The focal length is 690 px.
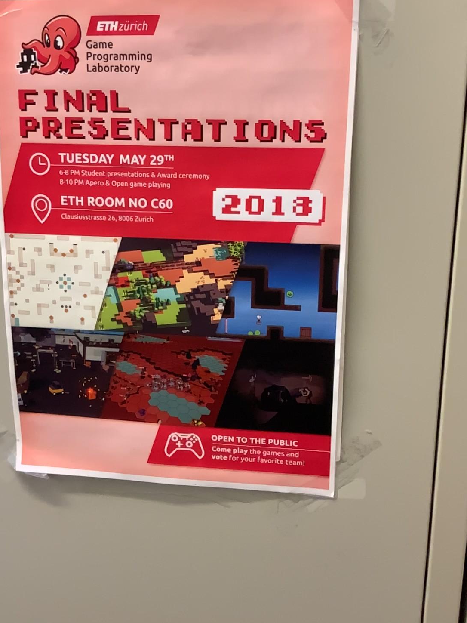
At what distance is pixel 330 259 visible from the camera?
57 centimetres

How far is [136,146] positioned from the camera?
56 centimetres

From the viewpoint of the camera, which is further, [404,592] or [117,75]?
[404,592]

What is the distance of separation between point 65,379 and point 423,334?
0.32 meters

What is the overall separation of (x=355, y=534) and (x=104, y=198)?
370 millimetres

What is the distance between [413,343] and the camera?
1.89 feet

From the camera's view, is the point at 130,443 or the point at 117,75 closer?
the point at 117,75

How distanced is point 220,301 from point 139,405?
0.41ft

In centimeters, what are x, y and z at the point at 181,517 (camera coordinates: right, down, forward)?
(-5, 19, 65)

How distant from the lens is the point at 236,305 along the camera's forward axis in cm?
58

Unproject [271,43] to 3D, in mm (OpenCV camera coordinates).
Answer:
(30, -207, 530)

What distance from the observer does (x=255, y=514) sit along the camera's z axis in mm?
638

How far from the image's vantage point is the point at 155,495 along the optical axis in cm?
65

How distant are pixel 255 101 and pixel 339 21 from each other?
9 cm

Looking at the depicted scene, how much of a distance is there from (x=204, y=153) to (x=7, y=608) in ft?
1.64

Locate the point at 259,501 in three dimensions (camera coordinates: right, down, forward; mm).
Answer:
(23, 173, 635)

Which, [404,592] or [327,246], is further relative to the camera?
[404,592]

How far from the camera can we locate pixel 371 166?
55cm

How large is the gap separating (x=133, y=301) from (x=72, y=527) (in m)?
0.24

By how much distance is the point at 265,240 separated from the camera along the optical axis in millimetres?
566

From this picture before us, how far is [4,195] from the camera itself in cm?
59
